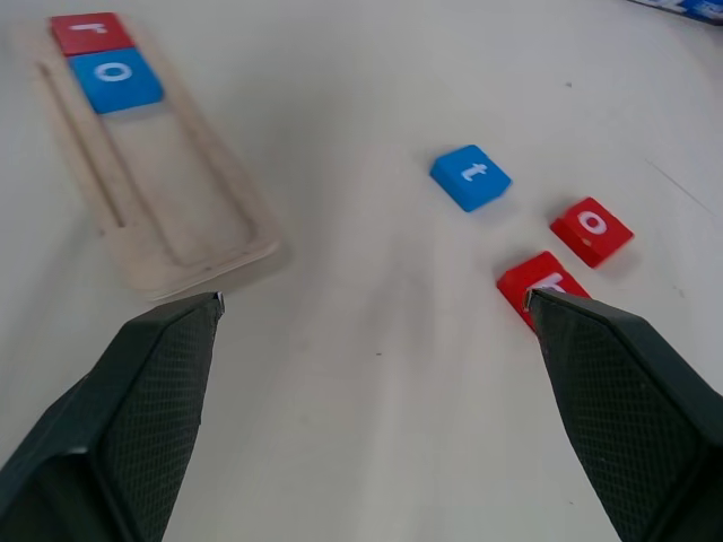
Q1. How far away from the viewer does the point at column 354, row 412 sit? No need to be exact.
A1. 16 centimetres, roughly.

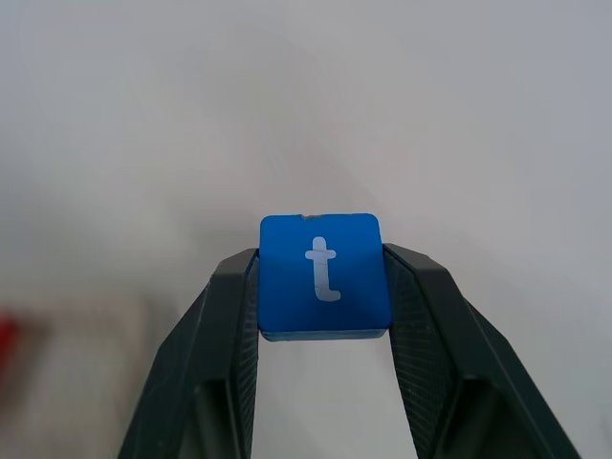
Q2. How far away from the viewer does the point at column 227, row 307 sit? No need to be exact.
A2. 7 centimetres, roughly.

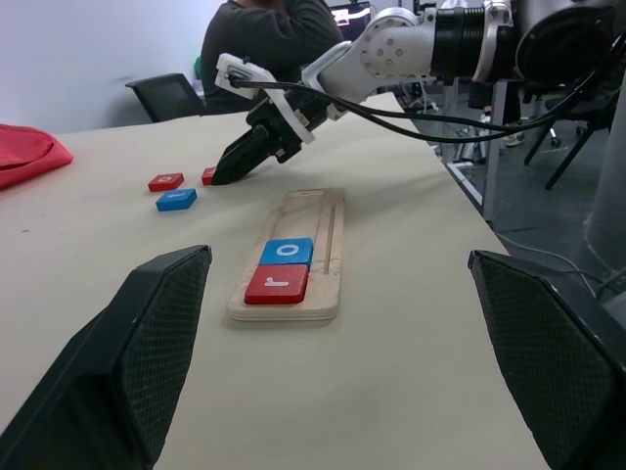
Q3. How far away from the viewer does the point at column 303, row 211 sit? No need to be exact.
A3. 30 centimetres, roughly.

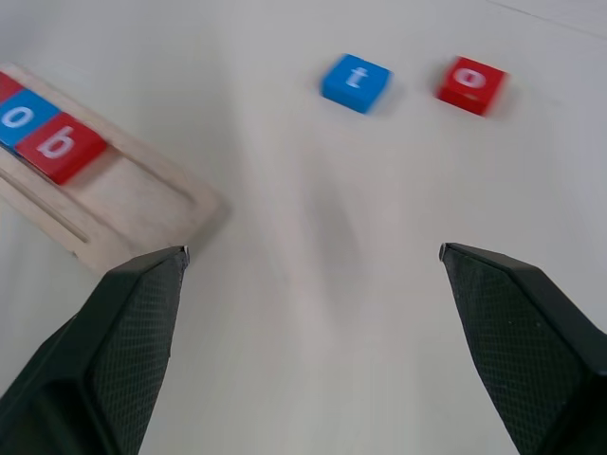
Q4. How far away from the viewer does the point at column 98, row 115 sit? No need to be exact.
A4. 21 centimetres, roughly.

